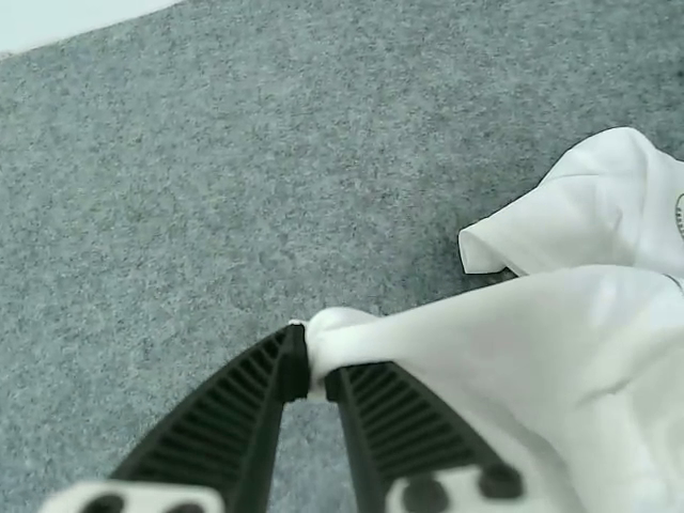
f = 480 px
The distance between the camera and the point at (49, 221) comes out to 362 millimetres.
Measured point to point, the short sleeve at (556, 204) and the point at (423, 262) are 82 millimetres apart.
Judging by eye, the point at (217, 335) is 308 millimetres from the camera.
The picture puts the short sleeve at (556, 204) at a depth of 264 millimetres.
